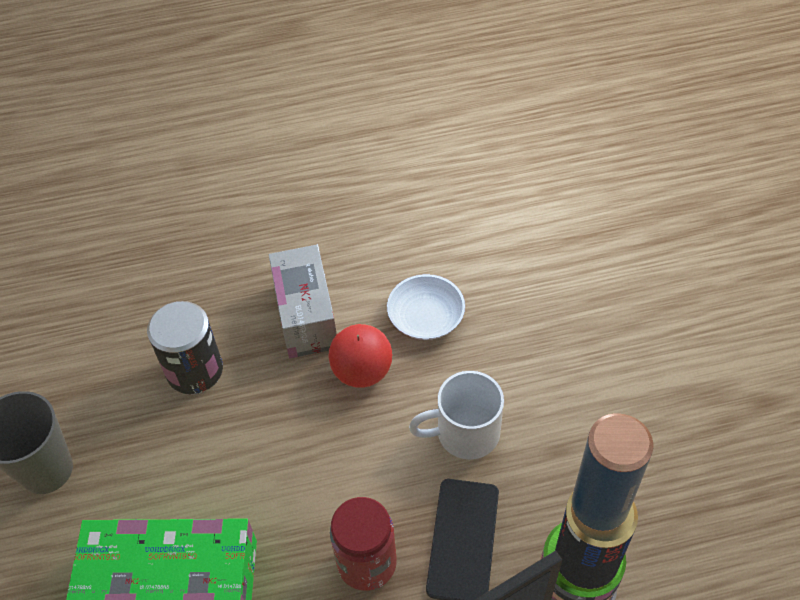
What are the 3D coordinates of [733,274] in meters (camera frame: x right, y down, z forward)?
(0.454, -0.035, 1.349)

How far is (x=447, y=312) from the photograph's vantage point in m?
1.323

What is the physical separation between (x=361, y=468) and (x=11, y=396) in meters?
0.417

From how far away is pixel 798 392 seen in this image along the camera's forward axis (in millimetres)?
1242

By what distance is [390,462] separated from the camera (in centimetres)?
120.5

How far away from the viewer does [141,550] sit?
1080mm

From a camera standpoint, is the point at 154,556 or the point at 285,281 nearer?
the point at 154,556

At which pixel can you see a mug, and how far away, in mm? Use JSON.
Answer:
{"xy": [465, 408], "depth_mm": 1239}

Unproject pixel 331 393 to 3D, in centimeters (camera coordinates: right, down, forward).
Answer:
(-8.7, 11.9, 126.2)

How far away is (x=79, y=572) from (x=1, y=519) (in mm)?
172

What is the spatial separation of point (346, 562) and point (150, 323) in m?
0.381

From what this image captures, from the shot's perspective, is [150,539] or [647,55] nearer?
[150,539]

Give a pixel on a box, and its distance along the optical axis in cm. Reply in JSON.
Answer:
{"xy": [303, 301], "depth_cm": 125.8}

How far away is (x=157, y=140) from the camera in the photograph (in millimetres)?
1530

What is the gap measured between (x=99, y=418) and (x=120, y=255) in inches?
10.25

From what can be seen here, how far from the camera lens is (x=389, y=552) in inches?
41.64

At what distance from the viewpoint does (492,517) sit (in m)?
1.151

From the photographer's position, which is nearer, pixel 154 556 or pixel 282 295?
pixel 154 556

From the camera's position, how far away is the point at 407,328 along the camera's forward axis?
1.308 m
